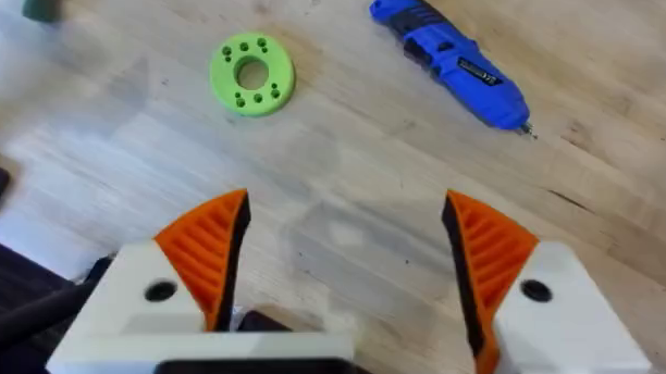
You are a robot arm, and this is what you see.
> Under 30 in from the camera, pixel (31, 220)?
yes
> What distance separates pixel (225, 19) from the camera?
17.8 in
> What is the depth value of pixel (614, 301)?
18.1 in
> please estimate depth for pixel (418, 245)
18.0 in
